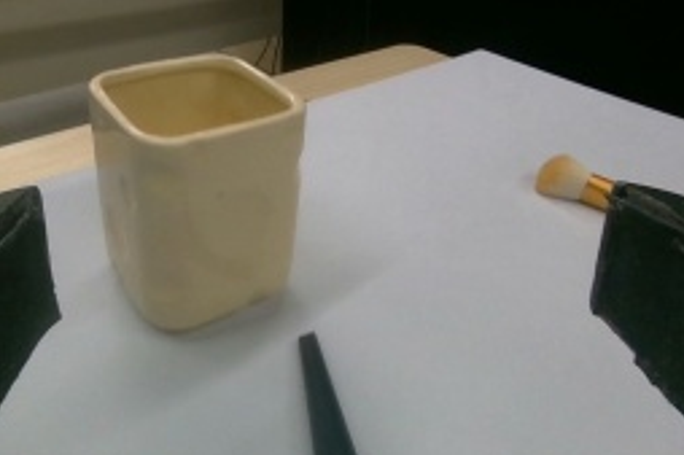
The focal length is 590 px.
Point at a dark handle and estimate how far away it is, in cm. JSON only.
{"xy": [332, 418], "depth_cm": 23.3}
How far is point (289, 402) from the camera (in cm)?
25.4
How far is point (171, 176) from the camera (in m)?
0.231
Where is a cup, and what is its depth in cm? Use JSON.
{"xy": [197, 187], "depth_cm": 23.8}
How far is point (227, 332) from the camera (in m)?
0.286
